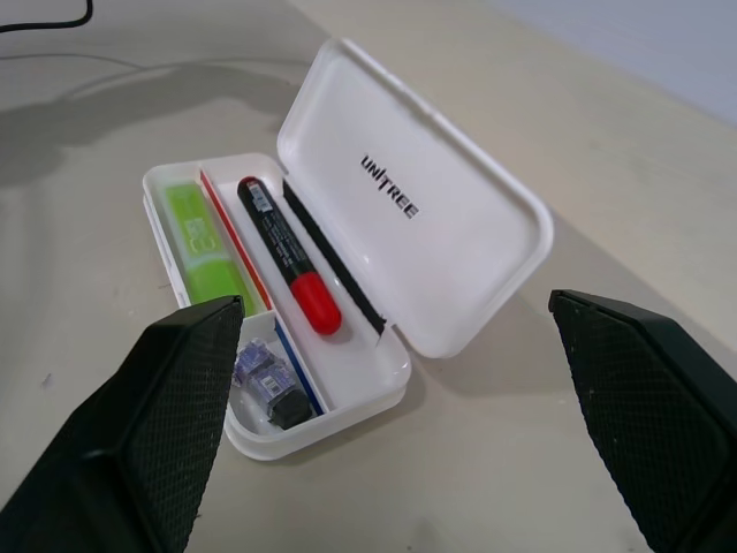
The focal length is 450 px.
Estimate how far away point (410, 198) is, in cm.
23.8
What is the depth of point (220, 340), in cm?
8.8
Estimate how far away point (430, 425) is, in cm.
20.8
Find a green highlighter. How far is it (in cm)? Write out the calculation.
Pixel: (213, 275)
Endpoints: (182, 264), (222, 244)
Apparent size = √((222 − 182)² + (264 − 244)²) = 45 px
Actual size ≈ 2.4 cm
Depth = focal length × actual size / apparent size = 450 × 2.4 / 45 = 24.0 cm
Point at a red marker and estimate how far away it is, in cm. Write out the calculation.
Pixel: (308, 288)
Endpoints: (277, 262), (302, 248)
Apparent size = √((302 − 277)² + (262 − 248)²) = 29 px
Actual size ≈ 1.6 cm
Depth = focal length × actual size / apparent size = 450 × 1.6 / 29 = 24.8 cm
